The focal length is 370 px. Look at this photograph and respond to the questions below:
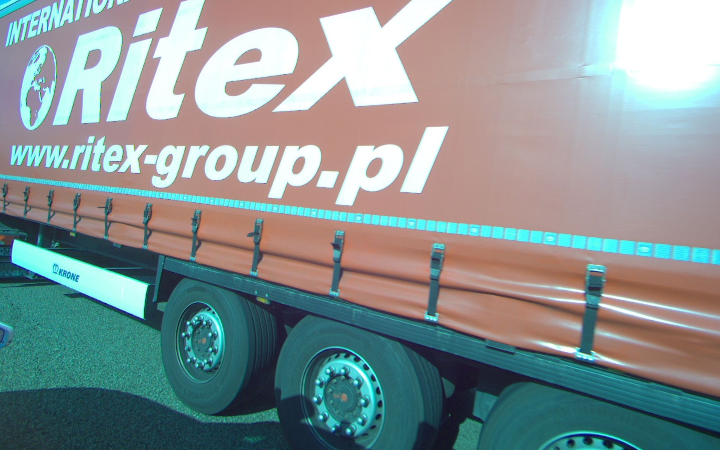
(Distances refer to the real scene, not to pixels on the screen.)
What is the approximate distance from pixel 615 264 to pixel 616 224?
184 millimetres

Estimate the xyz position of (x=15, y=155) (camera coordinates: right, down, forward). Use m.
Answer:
(-4.37, -0.97, 4.68)

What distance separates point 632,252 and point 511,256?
0.54m

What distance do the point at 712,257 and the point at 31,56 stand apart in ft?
22.2

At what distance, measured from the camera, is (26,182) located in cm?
462

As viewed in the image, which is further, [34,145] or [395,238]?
[34,145]

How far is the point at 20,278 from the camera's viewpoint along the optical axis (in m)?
5.63

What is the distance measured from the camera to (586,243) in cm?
178

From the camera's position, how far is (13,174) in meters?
4.66

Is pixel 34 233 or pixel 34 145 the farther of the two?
pixel 34 233

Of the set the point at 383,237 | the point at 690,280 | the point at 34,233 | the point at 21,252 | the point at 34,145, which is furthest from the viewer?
the point at 34,233

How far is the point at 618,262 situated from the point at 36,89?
6.13 meters

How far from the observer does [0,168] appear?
194 inches

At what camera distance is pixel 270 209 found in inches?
93.2

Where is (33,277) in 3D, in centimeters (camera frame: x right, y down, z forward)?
(-457, 57, 515)

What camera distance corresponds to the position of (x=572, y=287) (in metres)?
1.51

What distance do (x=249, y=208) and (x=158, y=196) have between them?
3.72ft

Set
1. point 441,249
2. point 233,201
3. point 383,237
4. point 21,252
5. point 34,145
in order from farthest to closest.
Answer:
point 21,252 > point 34,145 > point 233,201 > point 383,237 > point 441,249

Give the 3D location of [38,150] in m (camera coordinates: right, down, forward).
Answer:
(-3.82, -0.96, 4.37)

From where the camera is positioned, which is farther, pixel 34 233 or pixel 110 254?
pixel 34 233

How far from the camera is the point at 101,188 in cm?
366

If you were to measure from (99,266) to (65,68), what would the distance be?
379 cm

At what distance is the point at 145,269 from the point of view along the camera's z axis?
153 inches
